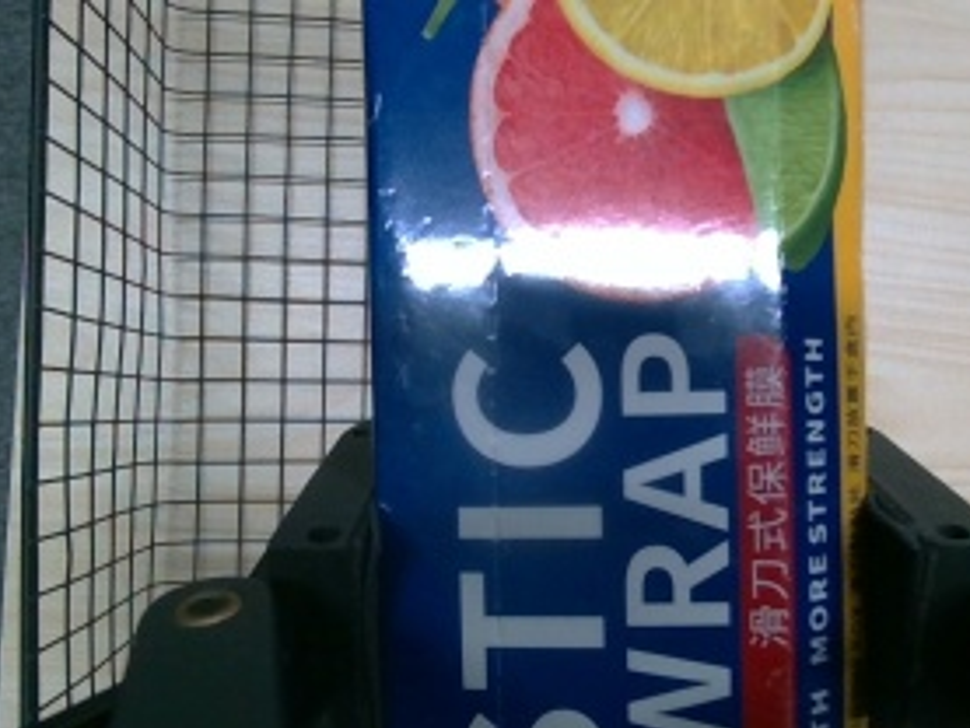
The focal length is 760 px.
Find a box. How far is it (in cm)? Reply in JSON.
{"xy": [618, 162], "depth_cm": 7.3}
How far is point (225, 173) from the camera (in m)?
0.239
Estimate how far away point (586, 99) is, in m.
0.073
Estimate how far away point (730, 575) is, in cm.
7.3
